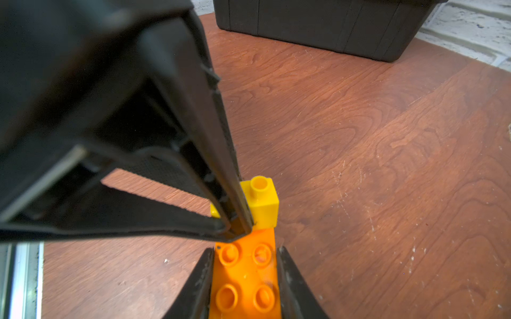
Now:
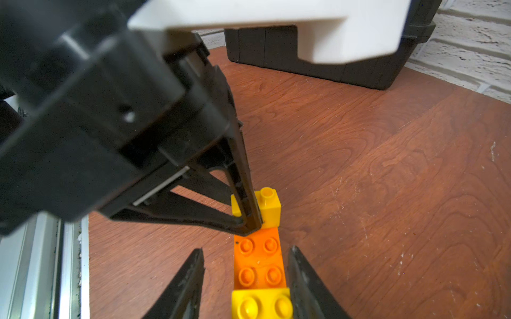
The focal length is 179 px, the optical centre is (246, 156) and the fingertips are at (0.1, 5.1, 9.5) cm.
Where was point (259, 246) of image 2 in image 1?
[247, 254]
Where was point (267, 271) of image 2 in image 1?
[256, 290]
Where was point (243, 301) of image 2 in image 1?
out of view
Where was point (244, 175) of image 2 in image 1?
[215, 161]
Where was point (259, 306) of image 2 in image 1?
out of view
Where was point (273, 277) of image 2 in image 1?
[264, 301]
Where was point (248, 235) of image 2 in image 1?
[234, 240]
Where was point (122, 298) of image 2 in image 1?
[82, 309]
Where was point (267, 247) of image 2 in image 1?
[257, 256]
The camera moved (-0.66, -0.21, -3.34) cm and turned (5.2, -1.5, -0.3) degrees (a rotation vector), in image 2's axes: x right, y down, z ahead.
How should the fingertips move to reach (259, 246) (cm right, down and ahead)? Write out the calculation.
Same point in image 1: (247, 254)
Lens distortion: small
Without the rotation = (247, 254) rotated by (-5.2, 1.5, 0.3) degrees = (251, 276)
Disparity in y = 276 - 246 = 30 px
Pixels from centre = 276 - 156 = 120 px
Depth = (focal length · move down - pixels from centre · move ahead) / disparity = (179 · (-0.21) - 120 · (-3.34)) / 30 = (-37.59 - (-400.8)) / 30 = 363.21 / 30 = 12.1 cm
Right of the camera ≈ 0.8 cm
Down from the camera ≈ 5.7 cm
Offset = (right, down, depth) - fingertips = (0.8, 5.7, 12.1) - (0.1, 5.1, 9.5) = (0.7, 0.6, 2.6) cm
If I closed now, would that point be between the fingertips? no
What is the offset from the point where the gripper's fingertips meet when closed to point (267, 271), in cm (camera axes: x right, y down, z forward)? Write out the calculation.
Same point in image 1: (256, 290)
Lens distortion: small
Without the rotation = (256, 290) rotated by (-5.2, 1.5, 0.3) degrees = (261, 318)
Disparity in y = 318 - 271 = 47 px
Pixels from centre = 318 - 156 = 162 px
Depth = (focal length · move down - pixels from centre · move ahead) / disparity = (179 · (-0.21) - 162 · (-3.34)) / 47 = (-37.59 - (-541.08)) / 47 = 503.49 / 47 = 10.7 cm
Right of the camera ≈ 1.2 cm
Down from the camera ≈ 6.4 cm
Offset = (right, down, depth) - fingertips = (1.2, 6.4, 10.7) - (0.1, 5.1, 9.5) = (1.1, 1.3, 1.2) cm
If I closed now, would that point be between the fingertips? maybe
